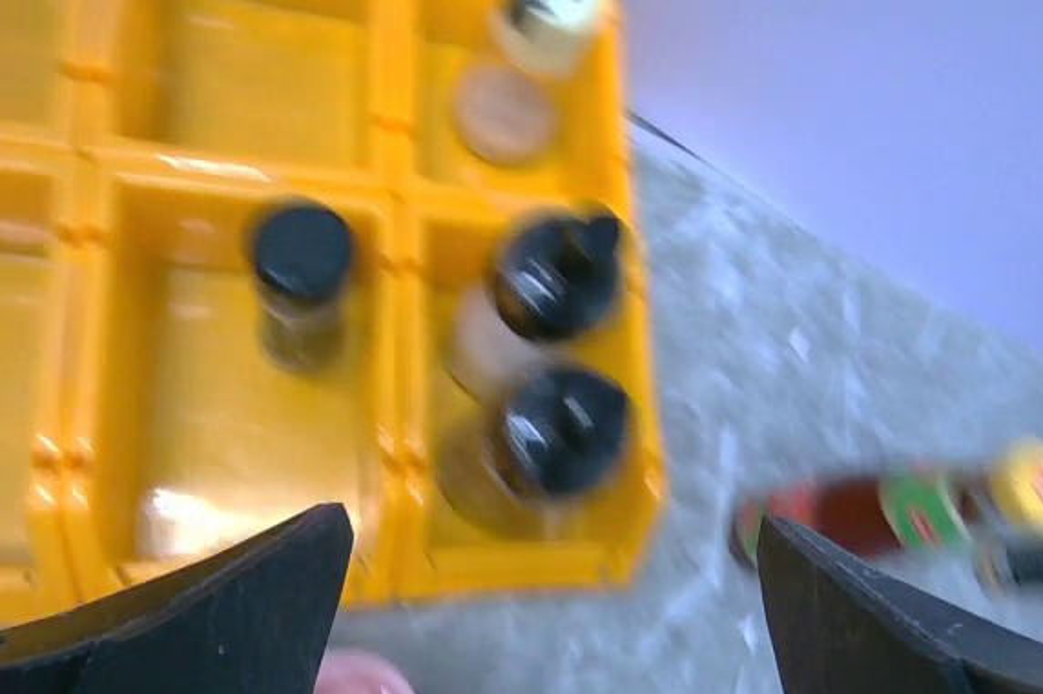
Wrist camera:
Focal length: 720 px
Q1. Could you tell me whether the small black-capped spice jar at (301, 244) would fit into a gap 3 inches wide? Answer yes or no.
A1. yes

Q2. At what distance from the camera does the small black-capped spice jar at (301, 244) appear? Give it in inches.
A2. 10.7 inches

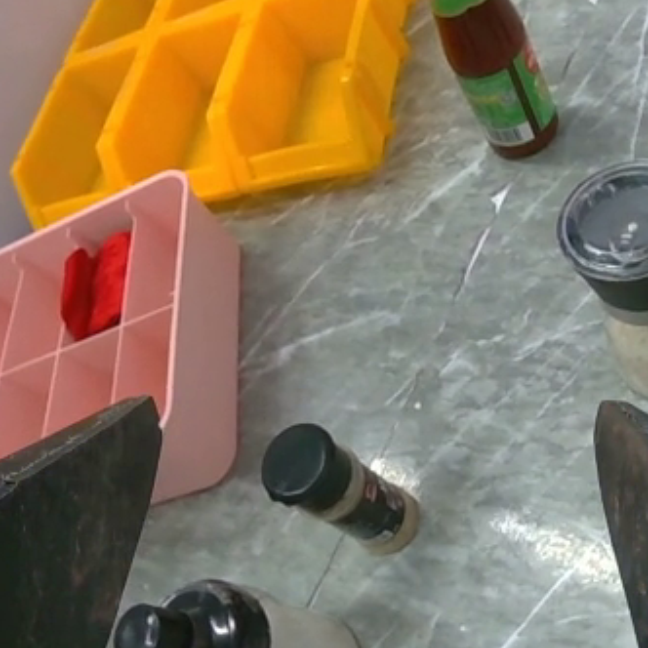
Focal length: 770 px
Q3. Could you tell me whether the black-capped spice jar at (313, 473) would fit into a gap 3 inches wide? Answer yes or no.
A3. yes

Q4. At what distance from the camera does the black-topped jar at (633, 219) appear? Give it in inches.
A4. 12.8 inches

